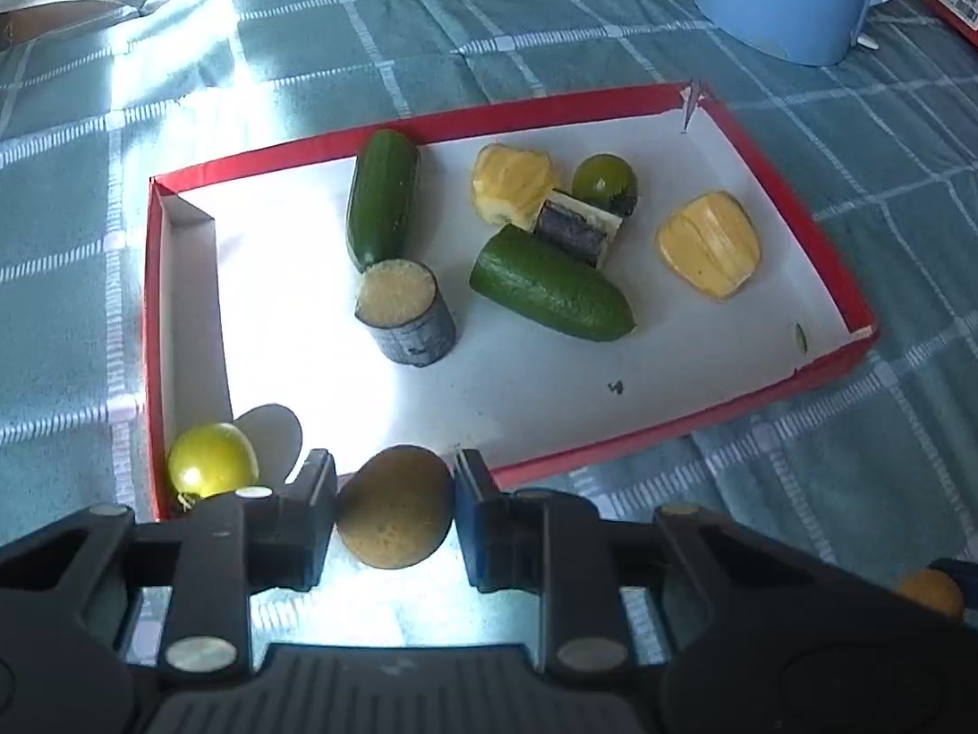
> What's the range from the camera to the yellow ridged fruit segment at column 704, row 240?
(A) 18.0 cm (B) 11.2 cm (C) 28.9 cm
C
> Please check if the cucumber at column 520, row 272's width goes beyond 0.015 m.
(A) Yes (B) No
A
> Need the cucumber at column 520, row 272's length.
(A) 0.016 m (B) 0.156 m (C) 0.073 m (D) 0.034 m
C
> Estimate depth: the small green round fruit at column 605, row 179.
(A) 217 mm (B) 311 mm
B
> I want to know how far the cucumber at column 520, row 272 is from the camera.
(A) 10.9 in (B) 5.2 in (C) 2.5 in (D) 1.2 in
A
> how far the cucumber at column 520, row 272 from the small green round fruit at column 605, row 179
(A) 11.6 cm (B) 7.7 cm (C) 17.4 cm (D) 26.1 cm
B
